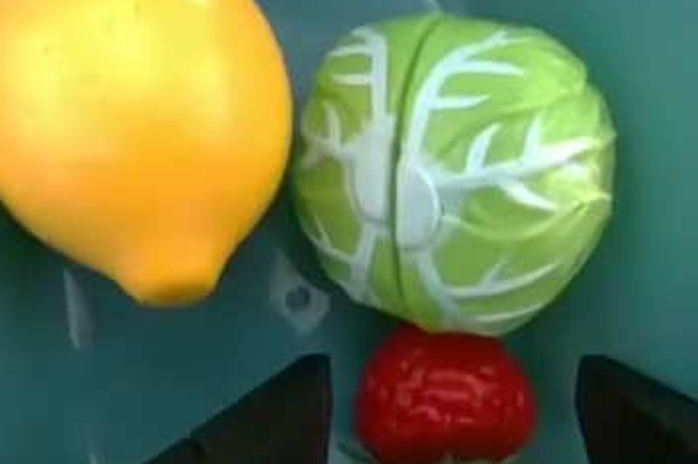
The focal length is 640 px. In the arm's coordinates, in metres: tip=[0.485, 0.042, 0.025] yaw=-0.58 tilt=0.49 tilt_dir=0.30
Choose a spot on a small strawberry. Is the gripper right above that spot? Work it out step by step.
Small strawberry: pixel (447, 413)
Spot straight below the gripper: (460, 390)
Error right in the picture ≈ -0.004 m
Error up in the picture ≈ -0.004 m
Picture right, in the arm's axes = (cos(yaw), sin(yaw)) = (cos(-0.58), sin(-0.58)) = (0.836, -0.548)
Picture up, in the arm's axes = (-sin(yaw), cos(yaw)) = (0.548, 0.836)
Move = error right · picture right + error up · picture up = -0.004 · (0.836, -0.548) + (-0.004) · (0.548, 0.836) = (-0.006, -0.001) m
Target = tip + move = (0.485, 0.042) + (-0.006, -0.001) = (0.479, 0.041) m
Distance to move = √((-0.006)² + (-0.001)²) = 0.006 m
Lined up (within 0.02 m)? 0.006 < 0.02, so yes
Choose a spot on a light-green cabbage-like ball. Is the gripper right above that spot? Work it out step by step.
Light-green cabbage-like ball: pixel (451, 169)
Spot straight below the gripper: (460, 390)
Error right in the picture ≈ -0.009 m
Error up in the picture ≈ 0.034 m
Picture right, in the arm's axes = (cos(yaw), sin(yaw)) = (cos(-0.58), sin(-0.58)) = (0.836, -0.548)
Picture up, in the arm's axes = (-sin(yaw), cos(yaw)) = (0.548, 0.836)
Move = error right · picture right + error up · picture up = -0.009 · (0.836, -0.548) + 0.034 · (0.548, 0.836) = (0.011, 0.033) m
Target = tip + move = (0.485, 0.042) + (0.011, 0.033) = (0.496, 0.075) m
Distance to move = √(0.011² + 0.033²) = 0.035 m
Lined up (within 0.02 m)? 0.035 ≥ 0.02, so no
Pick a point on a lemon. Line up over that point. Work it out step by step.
Lemon: pixel (121, 72)
Spot straight below the gripper: (460, 390)
Error right in the picture ≈ -0.052 m
Error up in the picture ≈ 0.043 m
Picture right, in the arm's axes = (cos(yaw), sin(yaw)) = (cos(-0.58), sin(-0.58)) = (0.836, -0.548)
Picture up, in the arm's axes = (-sin(yaw), cos(yaw)) = (0.548, 0.836)
Move = error right · picture right + error up · picture up = -0.052 · (0.836, -0.548) + 0.043 · (0.548, 0.836) = (-0.020, 0.064) m
Target = tip + move = (0.485, 0.042) + (-0.020, 0.064) = (0.465, 0.106) m
Distance to move = √((-0.020)² + 0.064²) = 0.067 m
Lined up to begin with (within 0.02 m)? 0.067 ≥ 0.02, so no
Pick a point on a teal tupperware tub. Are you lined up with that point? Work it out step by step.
Teal tupperware tub: pixel (72, 377)
Spot straight below the gripper: (460, 390)
Error right in the picture ≈ -0.063 m
Error up in the picture ≈ 0.002 m
Picture right, in the arm's axes = (cos(yaw), sin(yaw)) = (cos(-0.58), sin(-0.58)) = (0.836, -0.548)
Picture up, in the arm's axes = (-sin(yaw), cos(yaw)) = (0.548, 0.836)
Move = error right · picture right + error up · picture up = -0.063 · (0.836, -0.548) + 0.002 · (0.548, 0.836) = (-0.052, 0.036) m
Target = tip + move = (0.485, 0.042) + (-0.052, 0.036) = (0.433, 0.078) m
Distance to move = √((-0.052)² + 0.036²) = 0.063 m
Lined up (within 0.02 m)? 0.063 ≥ 0.02, so no
